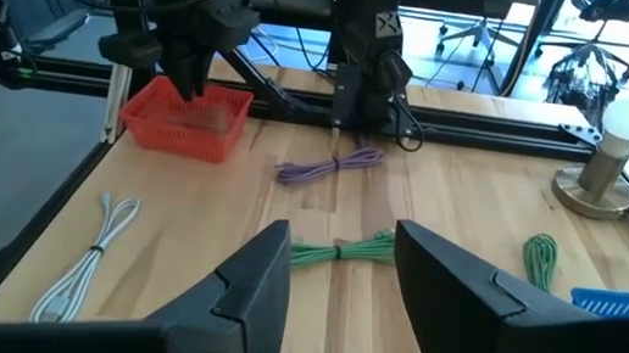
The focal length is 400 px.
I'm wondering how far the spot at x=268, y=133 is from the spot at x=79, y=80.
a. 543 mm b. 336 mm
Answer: b.
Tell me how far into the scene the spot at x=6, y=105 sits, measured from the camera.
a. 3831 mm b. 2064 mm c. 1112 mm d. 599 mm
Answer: b.
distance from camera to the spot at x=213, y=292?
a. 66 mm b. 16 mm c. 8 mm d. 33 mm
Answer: a.
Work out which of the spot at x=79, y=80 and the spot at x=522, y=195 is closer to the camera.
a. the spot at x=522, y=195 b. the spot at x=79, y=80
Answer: a.
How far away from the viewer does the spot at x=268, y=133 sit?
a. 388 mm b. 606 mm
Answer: b.
